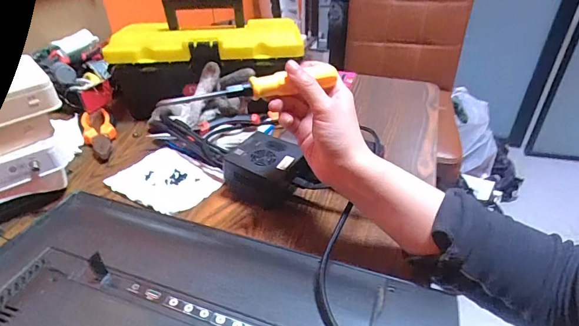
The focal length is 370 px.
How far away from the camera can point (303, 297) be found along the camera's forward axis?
29.3 cm

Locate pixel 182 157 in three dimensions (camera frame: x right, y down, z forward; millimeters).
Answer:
(-150, -8, 520)

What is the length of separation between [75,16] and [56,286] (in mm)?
657

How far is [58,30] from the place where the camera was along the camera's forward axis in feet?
2.542

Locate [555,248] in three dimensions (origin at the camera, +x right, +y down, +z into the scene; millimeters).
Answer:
(220, 70, 307)

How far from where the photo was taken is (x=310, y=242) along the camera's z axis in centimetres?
40.7

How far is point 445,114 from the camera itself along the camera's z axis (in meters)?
1.259

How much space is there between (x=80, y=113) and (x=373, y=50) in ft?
2.908

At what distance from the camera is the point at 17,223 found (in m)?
0.420

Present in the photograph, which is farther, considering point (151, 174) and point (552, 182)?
point (552, 182)

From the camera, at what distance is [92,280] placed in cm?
30.5

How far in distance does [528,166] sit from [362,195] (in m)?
1.549

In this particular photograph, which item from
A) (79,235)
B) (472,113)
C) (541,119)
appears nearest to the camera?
(79,235)

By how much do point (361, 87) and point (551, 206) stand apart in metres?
1.229

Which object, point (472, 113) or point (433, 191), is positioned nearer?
point (433, 191)

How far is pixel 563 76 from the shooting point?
1.616 metres

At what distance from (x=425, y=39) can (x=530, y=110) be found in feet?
3.261

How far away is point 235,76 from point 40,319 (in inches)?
15.35

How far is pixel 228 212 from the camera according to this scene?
435mm

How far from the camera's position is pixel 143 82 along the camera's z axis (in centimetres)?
56.5

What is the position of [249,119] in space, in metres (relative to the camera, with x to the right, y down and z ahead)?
(-0.058, -0.063, 0.542)

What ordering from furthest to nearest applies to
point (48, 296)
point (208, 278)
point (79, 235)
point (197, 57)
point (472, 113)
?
point (472, 113) → point (197, 57) → point (79, 235) → point (208, 278) → point (48, 296)

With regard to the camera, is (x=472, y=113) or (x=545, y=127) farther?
(x=545, y=127)
